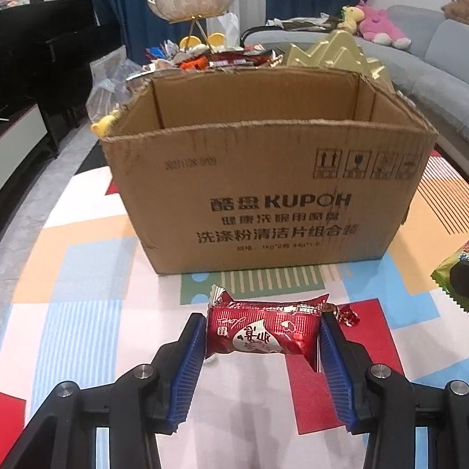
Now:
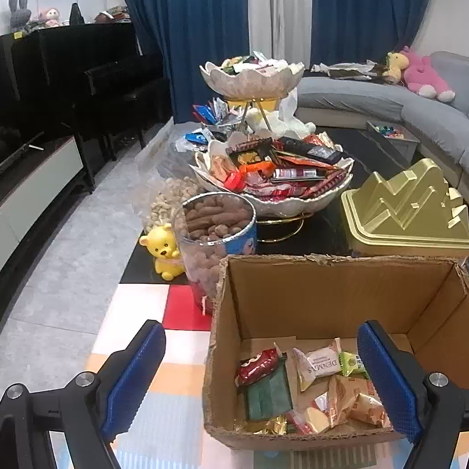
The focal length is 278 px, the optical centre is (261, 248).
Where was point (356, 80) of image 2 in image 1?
[310, 31]
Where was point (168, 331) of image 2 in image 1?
[109, 195]
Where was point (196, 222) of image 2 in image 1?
hidden
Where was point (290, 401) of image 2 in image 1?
hidden
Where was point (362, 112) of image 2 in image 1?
hidden
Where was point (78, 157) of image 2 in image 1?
[42, 122]
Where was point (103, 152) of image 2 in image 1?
[67, 121]
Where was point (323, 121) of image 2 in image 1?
hidden
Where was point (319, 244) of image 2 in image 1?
hidden
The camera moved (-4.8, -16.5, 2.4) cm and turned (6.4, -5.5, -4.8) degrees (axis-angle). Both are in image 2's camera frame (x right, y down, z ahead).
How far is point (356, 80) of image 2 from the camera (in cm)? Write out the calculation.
In image 1: (310, 31)
Lens distortion: too large to triangulate
Depth by eye ~ 165.5 cm
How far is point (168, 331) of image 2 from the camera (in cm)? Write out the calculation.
In image 1: (109, 195)
Lens distortion: too large to triangulate
Depth by eye ~ 35.2 cm
